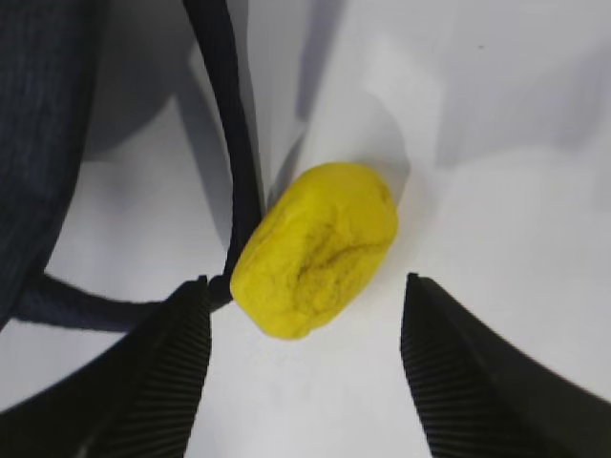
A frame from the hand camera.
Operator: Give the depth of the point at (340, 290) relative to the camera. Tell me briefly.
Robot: Looks like 14.7 cm.
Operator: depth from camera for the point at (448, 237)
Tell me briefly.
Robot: 16.9 cm from the camera.
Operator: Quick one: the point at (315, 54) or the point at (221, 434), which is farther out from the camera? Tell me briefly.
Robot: The point at (221, 434), I'd say.
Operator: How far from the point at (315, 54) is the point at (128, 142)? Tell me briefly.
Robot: That's roughly 9.7 cm.
